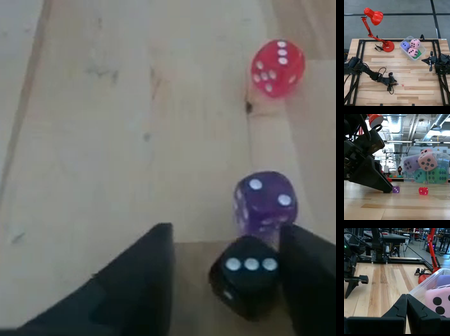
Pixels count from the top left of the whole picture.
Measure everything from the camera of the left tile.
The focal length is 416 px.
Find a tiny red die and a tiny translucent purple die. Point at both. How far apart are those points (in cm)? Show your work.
Tiny red die: pixel (279, 68), depth: about 13.8 cm
Tiny translucent purple die: pixel (266, 203), depth: about 10.7 cm
Gap across the image: about 4.4 cm
Depth gap = 13.8 - 10.7 = 3.1 cm
Total distance = sqrt(gap across the image^2 + depth gap^2) = sqrt(4.4^2 + 3.1^2) = 5.4 cm
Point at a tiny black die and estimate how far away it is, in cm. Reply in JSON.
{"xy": [244, 277], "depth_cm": 9.7}
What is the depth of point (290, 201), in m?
0.106
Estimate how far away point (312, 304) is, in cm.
8.5
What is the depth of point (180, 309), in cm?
10.4
